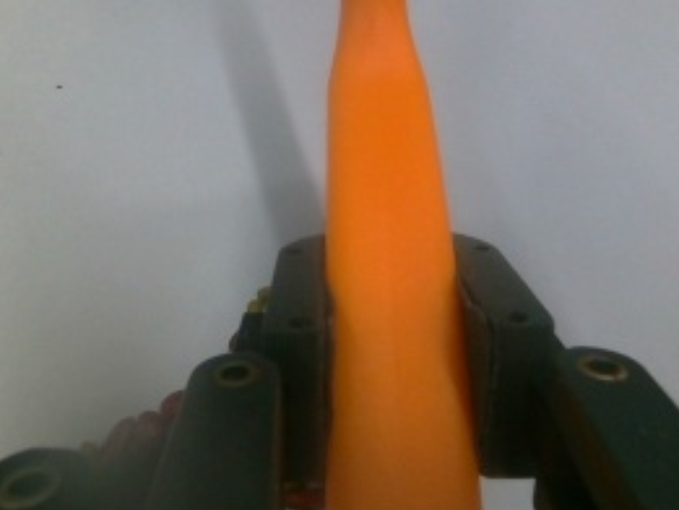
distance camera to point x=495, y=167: 19.6 cm.
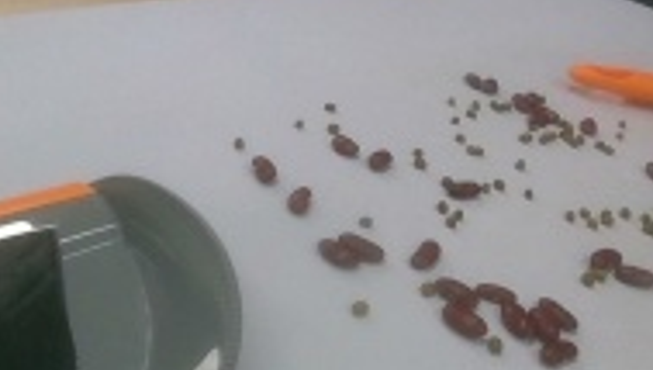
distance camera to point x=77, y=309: 22.0 cm.
